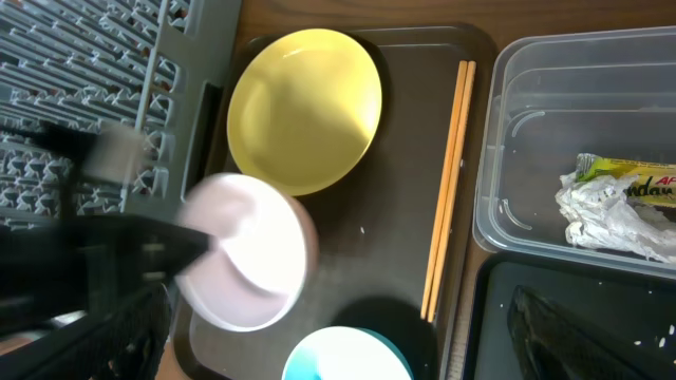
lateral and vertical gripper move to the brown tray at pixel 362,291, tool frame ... right 26 millimeters / down 156 millimeters
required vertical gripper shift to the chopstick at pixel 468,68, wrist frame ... up 41 millimeters
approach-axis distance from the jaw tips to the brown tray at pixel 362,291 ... 187 millimeters
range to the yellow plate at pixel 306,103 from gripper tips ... 319 millimeters
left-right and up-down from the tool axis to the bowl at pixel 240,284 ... left 82 millimeters / down 124 millimeters
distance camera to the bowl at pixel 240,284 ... 291 millimeters
